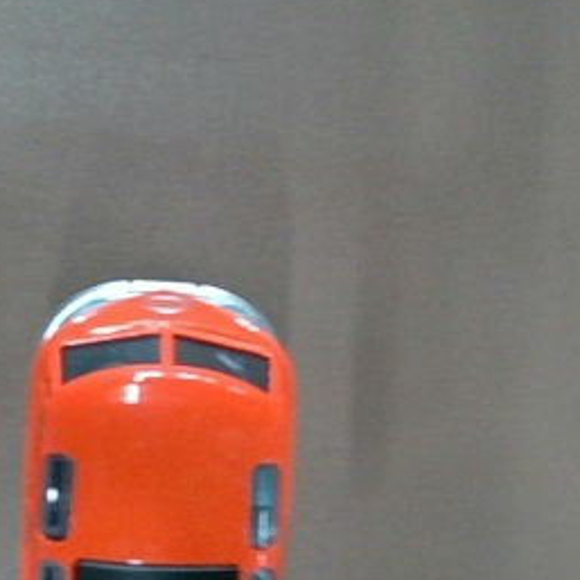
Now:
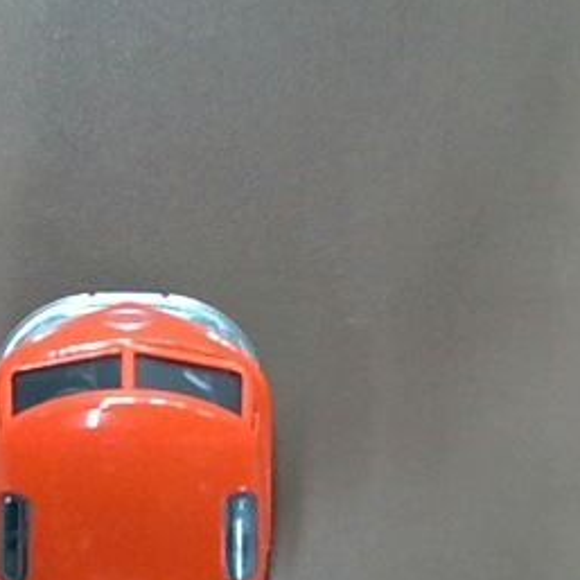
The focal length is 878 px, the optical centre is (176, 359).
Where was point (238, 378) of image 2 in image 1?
moved
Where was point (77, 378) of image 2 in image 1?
moved
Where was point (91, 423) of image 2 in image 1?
moved
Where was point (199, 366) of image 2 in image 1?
moved
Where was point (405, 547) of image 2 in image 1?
out of view
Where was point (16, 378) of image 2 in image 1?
moved
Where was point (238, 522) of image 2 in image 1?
moved
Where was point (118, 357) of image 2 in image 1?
moved
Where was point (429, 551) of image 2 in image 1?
out of view
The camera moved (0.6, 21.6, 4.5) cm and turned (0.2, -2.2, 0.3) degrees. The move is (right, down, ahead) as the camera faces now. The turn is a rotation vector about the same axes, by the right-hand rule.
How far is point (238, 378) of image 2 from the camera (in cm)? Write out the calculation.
In image 1: it moved, so can't triangulate
Depth ~ 14.0 cm
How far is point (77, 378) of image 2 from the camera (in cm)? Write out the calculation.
In image 1: it moved, so can't triangulate
Depth ~ 13.5 cm
